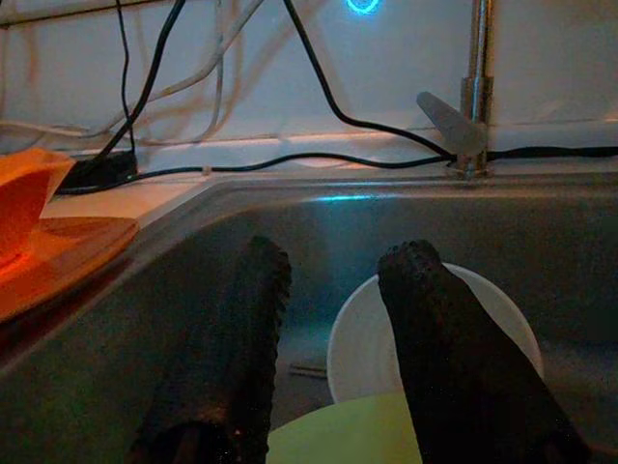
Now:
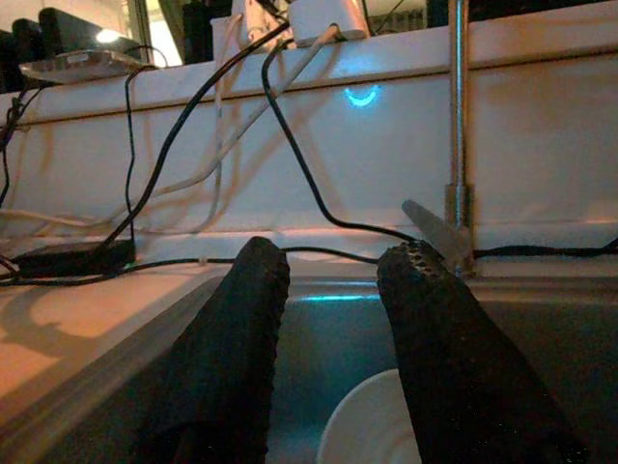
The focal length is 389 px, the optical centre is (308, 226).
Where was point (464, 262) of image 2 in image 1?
[478, 160]
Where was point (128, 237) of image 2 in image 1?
[129, 148]
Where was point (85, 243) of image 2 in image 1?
[83, 155]
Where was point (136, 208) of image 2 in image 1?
[134, 113]
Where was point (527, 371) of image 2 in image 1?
on the gripper
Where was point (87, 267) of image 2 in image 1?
[88, 177]
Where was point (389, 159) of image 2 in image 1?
[402, 54]
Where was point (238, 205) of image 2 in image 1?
[242, 111]
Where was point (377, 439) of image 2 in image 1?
[386, 330]
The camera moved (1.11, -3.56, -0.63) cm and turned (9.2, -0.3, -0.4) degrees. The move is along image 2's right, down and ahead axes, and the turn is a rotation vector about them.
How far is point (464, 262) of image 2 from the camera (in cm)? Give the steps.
Match in image 1: (478, 160)
Lens distortion: small
Without the rotation = (478, 160) rotated by (-9.2, 0.3, 0.4) degrees = (478, 224)
Shift in y = 224 - 262 = -38 px
Pixels from centre = 224 - 226 = -2 px
Depth = (focal length × move down - pixels from centre × move ahead) / shift = (389 × (-3.56) - (-2) × (-0.63)) / (-38) = (-1384.84 - 1.26) / (-38) = -1386.1 / (-38) = 36.5 cm
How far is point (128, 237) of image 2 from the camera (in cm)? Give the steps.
Match in image 1: (129, 148)
Lens distortion: small
Without the rotation = (129, 148) rotated by (-9.2, 0.3, 0.4) degrees = (135, 210)
Shift in y = 210 - 237 = -27 px
Pixels from centre = 210 - 226 = -16 px
Depth = (focal length × move down - pixels from centre × move ahead) / shift = (389 × (-3.56) - (-16) × (-0.63)) / (-27) = (-1384.84 - 10.08) / (-27) = -1394.92 / (-27) = 51.7 cm
